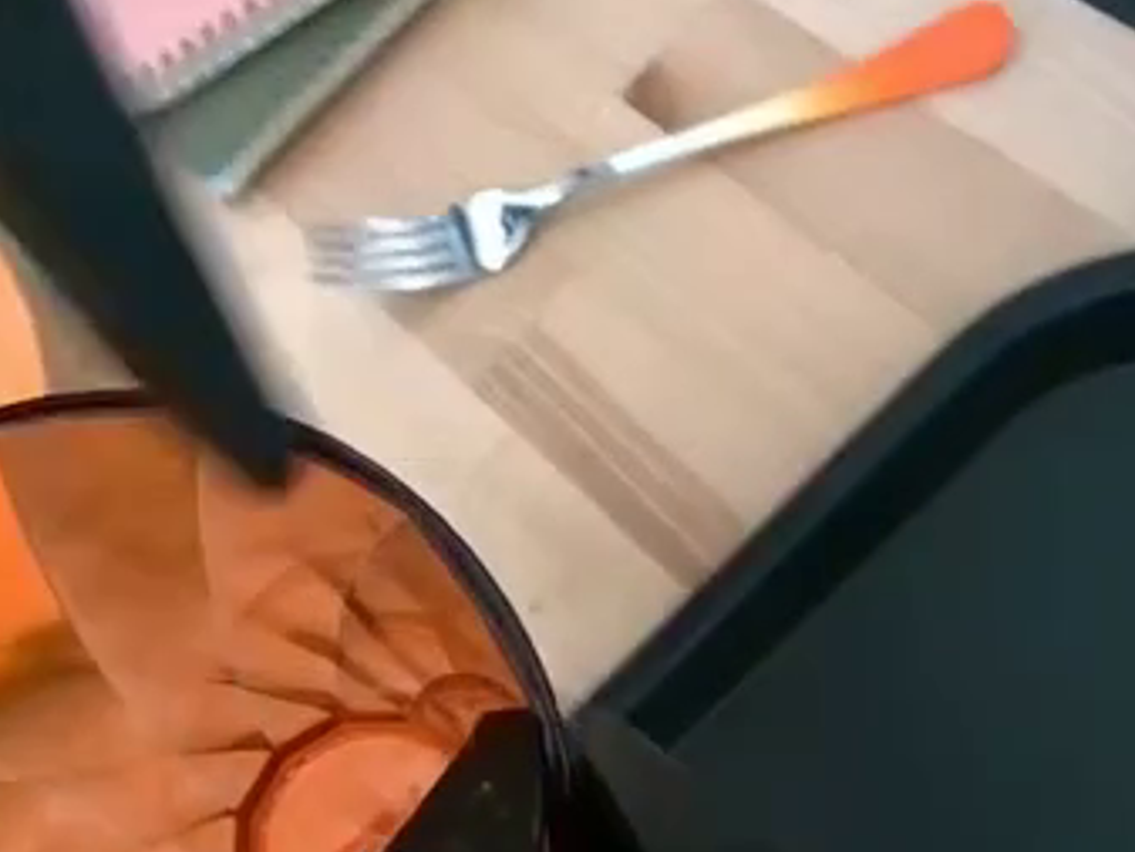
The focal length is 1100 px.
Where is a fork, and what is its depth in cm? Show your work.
Position in the image: (385, 254)
Edge pixels: (319, 279), (1010, 43)
Span in pixels = √((1010 − 319)² + (279 − 43)²) = 730 px
Real span ≈ 20.8 cm
Depth = focal length × real span ÷ span in pixels = 1100 × 20.8 ÷ 730 = 31.3 cm
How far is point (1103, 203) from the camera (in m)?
0.273
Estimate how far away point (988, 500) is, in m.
0.267
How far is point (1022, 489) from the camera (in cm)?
26.4
